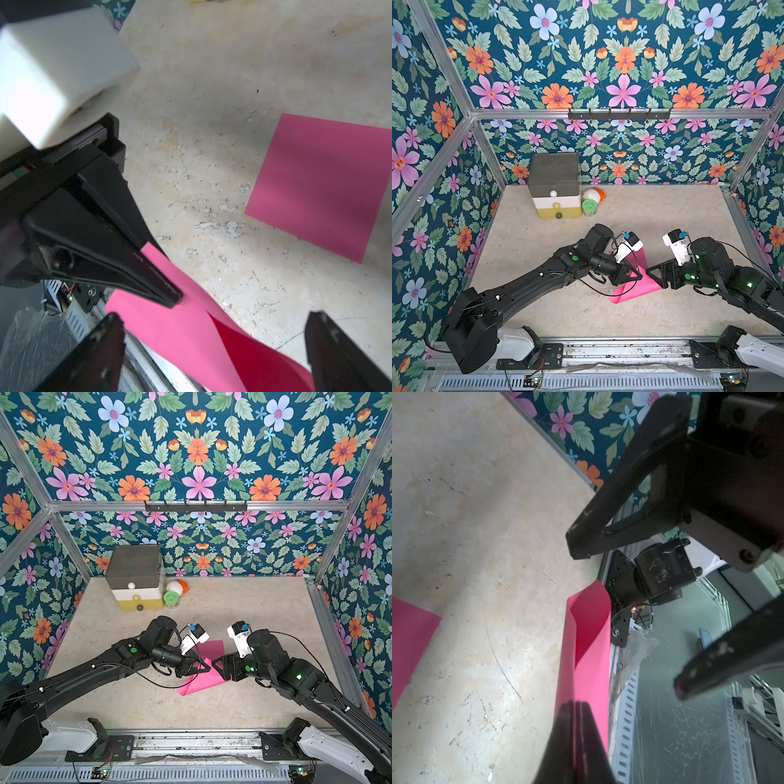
closer one? the surface at <390, 26> / the sheet at <188, 337>
Answer:
The sheet at <188, 337>.
Find out if the surface at <75, 325> is farther than 65 centimetres from the camera
Answer yes or no.
Answer:
No.
Determine whether the surface at <117, 233> or the surface at <47, 360> is closer to the camera.
Answer:
The surface at <117, 233>.
please estimate depth for the surface at <257, 197>
Round it. Write numbers in words.
Answer:
Thirty-four centimetres.
How far into the scene is the surface at <4, 167>, counting from the camera? Round it. Write numbers in words.
Answer:
Twelve centimetres.
Compute the depth of the surface at <61, 89> in camera coordinates. Round it. Write numbers in words.
Answer:
Six centimetres.
How far off is the sheet at <188, 337> from the surface at <257, 197>? Round it. Write numbers in words.
Answer:
Twenty-three centimetres.
